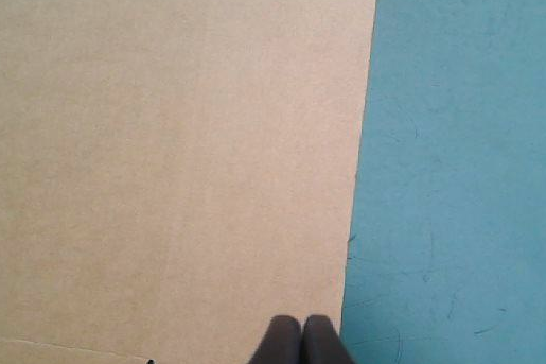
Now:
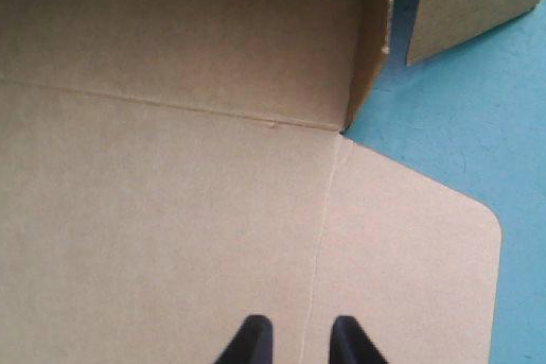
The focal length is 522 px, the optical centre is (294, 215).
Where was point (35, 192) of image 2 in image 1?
[0, 215]
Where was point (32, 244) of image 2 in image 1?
[3, 266]
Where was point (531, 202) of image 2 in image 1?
[485, 157]
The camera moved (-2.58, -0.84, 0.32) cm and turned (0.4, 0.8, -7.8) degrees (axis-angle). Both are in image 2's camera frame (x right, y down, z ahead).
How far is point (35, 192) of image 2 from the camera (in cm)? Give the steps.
Same point in image 1: (0, 215)
Lens distortion: small
Without the rotation = (0, 215) rotated by (-0.4, -0.8, 7.8) degrees = (-7, 178)
Shift in x = -7 - 35 = -42 px
Pixels from centre = -7 - 294 = -301 px
Depth = (focal length * move right - pixels from centre * move ahead) / shift = (522 * (-2.58) - (-301) * 0.32) / (-42) = (-1346.76 - (-96.32)) / (-42) = -1250.44 / (-42) = 29.8 cm
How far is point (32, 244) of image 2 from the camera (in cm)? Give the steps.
Same point in image 1: (3, 266)
Lens distortion: small
Without the rotation = (3, 266) rotated by (-0.4, -0.8, 7.8) degrees = (-11, 229)
Shift in x = -11 - 32 = -43 px
Pixels from centre = -11 - 294 = -305 px
Depth = (focal length * move right - pixels from centre * move ahead) / shift = (522 * (-2.58) - (-305) * 0.32) / (-43) = (-1346.76 - (-97.6)) / (-43) = -1249.16 / (-43) = 29.1 cm
